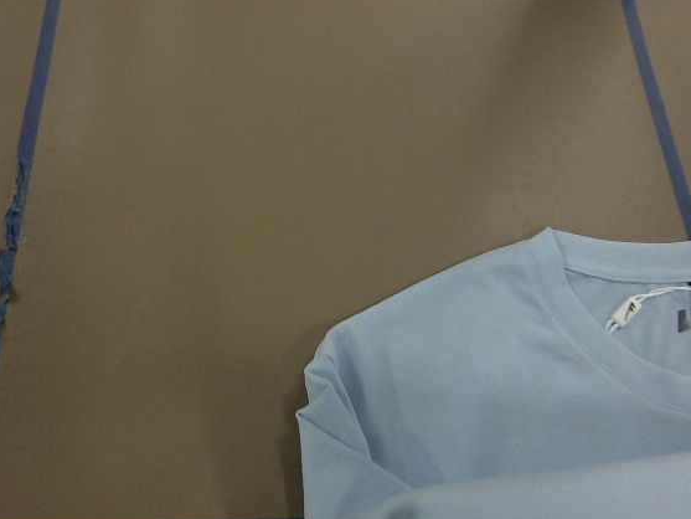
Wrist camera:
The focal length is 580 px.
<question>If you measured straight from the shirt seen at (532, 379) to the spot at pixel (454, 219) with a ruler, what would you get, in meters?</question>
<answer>About 0.090 meters</answer>
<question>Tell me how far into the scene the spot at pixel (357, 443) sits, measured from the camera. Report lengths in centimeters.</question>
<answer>About 24.8 centimeters</answer>
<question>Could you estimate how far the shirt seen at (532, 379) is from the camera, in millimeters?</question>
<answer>About 275 millimeters</answer>
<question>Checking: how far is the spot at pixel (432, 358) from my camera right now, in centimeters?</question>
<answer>About 27.4 centimeters</answer>
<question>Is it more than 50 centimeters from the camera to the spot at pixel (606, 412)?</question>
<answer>No</answer>
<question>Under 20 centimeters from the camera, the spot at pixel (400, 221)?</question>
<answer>No</answer>
